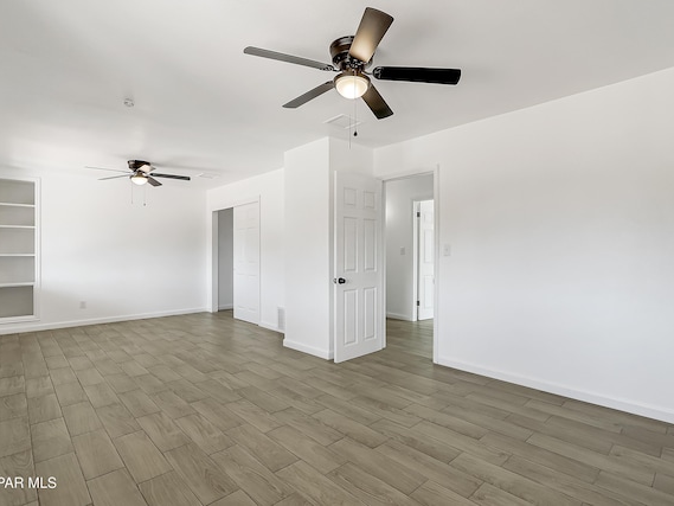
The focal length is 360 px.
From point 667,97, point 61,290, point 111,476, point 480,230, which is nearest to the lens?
point 111,476

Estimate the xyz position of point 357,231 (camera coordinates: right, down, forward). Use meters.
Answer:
(0.25, -0.25, 4.24)

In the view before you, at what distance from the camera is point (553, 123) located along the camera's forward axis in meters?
3.05

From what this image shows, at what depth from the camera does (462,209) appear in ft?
12.0

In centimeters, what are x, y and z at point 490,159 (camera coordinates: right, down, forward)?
(153, -93, 346)

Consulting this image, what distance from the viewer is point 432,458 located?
2158 millimetres

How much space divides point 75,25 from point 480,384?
401 cm

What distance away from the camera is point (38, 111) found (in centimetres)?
343

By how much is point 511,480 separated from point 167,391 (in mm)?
2842

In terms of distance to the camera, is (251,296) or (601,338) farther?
(251,296)

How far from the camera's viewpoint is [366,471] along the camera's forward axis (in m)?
2.05

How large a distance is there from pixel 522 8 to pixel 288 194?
3.28 m

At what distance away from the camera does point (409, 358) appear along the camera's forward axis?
414 cm

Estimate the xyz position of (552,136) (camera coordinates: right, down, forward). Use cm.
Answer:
(191, -103, 306)

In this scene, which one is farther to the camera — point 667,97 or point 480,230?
point 480,230

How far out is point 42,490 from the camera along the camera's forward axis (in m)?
1.97

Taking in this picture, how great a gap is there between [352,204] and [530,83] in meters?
2.11

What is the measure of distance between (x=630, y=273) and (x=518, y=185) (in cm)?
115

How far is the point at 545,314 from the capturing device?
10.2 feet

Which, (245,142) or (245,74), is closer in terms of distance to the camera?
(245,74)

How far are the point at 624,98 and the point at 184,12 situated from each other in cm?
317

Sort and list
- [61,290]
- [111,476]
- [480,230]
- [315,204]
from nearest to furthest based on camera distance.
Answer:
[111,476] < [480,230] < [315,204] < [61,290]

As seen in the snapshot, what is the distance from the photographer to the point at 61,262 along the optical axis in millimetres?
6103
